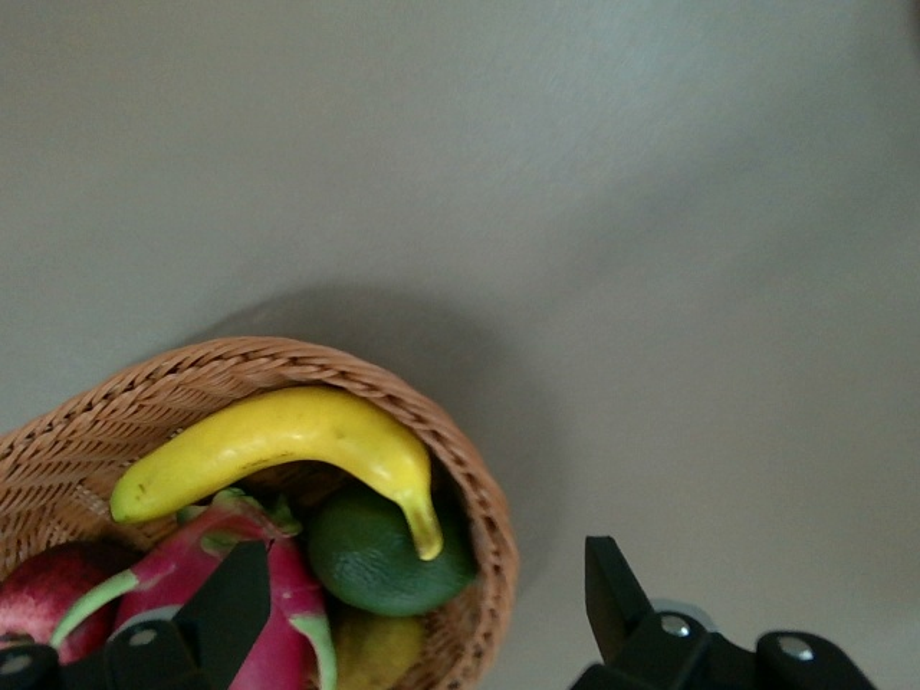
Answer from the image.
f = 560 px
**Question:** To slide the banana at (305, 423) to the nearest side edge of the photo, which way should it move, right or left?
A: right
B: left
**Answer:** B

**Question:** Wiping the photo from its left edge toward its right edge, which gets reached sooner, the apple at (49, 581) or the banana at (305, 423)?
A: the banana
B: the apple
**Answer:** B

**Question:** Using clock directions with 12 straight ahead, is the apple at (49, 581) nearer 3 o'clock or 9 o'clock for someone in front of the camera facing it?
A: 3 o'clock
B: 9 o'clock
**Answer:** A

